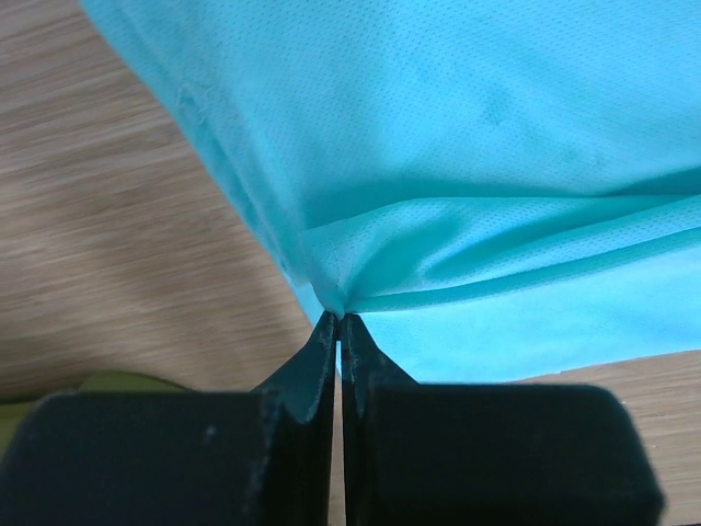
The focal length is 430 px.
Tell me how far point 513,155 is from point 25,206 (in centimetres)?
16.9

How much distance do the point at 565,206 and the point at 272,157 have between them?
10.3 centimetres

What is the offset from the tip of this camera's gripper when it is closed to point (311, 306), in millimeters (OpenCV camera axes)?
(-13, -1, 31)

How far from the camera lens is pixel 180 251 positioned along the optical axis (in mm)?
166

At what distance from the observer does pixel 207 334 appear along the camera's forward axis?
200mm

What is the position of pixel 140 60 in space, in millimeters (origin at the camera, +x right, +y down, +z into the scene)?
(-58, -57, 118)

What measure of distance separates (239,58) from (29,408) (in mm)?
199

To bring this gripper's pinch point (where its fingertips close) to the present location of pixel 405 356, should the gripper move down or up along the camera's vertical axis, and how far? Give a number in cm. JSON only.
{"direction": "down", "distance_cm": 2.5}

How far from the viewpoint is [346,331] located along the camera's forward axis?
0.396 ft

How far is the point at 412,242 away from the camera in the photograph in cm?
15.6

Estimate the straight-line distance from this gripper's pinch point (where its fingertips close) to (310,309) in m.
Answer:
0.036

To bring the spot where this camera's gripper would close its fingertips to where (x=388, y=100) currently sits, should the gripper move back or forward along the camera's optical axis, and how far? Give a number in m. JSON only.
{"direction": "back", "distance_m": 0.023}

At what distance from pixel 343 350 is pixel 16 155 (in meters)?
0.124

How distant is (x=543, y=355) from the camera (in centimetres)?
21.0

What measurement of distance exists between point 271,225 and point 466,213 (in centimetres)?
6.9

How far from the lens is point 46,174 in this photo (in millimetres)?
142

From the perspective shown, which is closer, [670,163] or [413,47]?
[413,47]

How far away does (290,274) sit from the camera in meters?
0.169

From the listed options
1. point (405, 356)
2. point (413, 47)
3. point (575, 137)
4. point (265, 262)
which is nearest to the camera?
point (413, 47)

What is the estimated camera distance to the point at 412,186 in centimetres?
14.7

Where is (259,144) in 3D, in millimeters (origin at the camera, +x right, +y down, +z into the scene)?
(-29, -38, 134)

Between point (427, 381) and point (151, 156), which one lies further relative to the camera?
point (427, 381)

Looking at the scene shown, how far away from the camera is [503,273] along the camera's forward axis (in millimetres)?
167

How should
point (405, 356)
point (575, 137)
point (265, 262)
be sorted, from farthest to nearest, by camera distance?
point (405, 356), point (265, 262), point (575, 137)

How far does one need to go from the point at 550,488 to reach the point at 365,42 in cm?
11.5

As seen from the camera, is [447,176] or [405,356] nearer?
[447,176]

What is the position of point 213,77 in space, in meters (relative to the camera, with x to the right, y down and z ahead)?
(-0.039, -0.053, 0.120)
